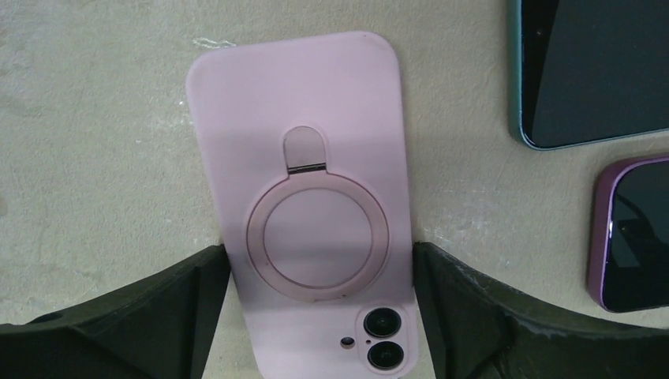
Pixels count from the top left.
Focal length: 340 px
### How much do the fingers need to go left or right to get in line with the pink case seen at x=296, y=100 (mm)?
Left: 8 mm

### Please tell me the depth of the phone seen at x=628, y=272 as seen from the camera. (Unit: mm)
Approx. 146 mm

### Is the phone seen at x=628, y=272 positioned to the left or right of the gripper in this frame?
Right

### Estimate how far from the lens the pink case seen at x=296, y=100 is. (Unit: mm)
Approx. 125 mm

